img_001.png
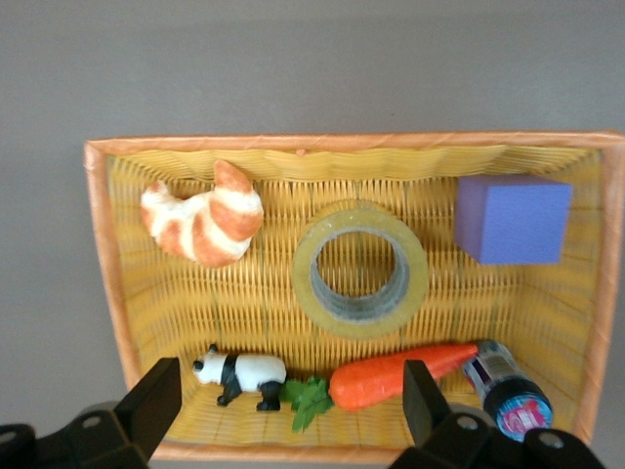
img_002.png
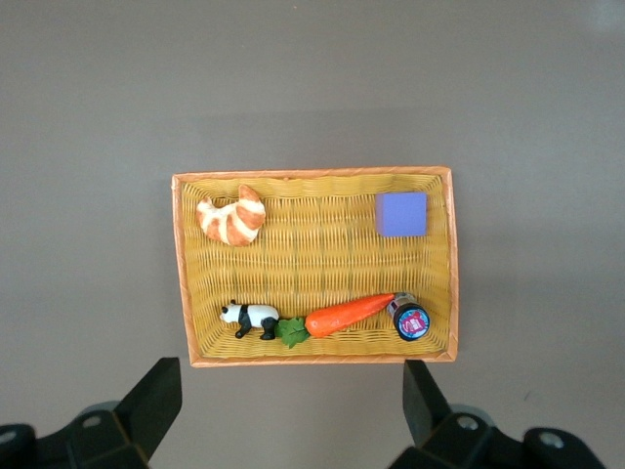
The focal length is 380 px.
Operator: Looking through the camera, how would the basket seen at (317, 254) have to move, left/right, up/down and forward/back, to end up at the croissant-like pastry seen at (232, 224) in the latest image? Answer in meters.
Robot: left 0.123, up 0.046 and back 0.050
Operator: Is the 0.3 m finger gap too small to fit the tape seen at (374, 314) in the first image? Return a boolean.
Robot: False
